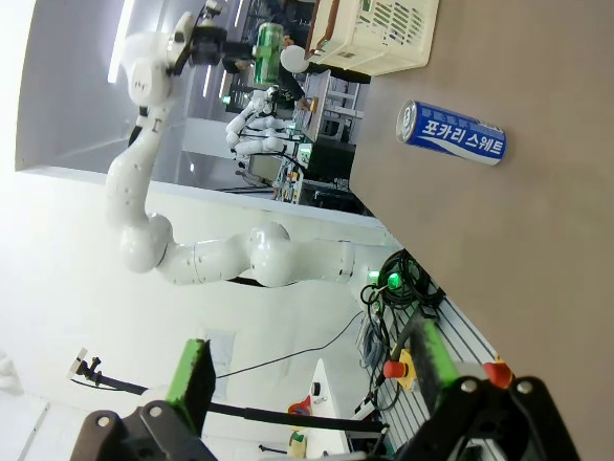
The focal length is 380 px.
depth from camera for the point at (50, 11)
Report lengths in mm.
The distance from the camera to the point at (50, 11) is 1513mm.
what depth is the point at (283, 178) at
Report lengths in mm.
The depth of the point at (283, 178) is 3156mm.
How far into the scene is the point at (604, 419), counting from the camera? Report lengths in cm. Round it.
The depth of the point at (604, 419) is 21cm.
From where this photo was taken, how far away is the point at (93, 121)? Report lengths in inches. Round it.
The range from the camera to the point at (93, 121) is 99in.
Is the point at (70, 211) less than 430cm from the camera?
Yes
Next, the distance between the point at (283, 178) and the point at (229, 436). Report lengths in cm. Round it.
The estimated distance from the point at (229, 436) to the point at (283, 178) is 206cm.
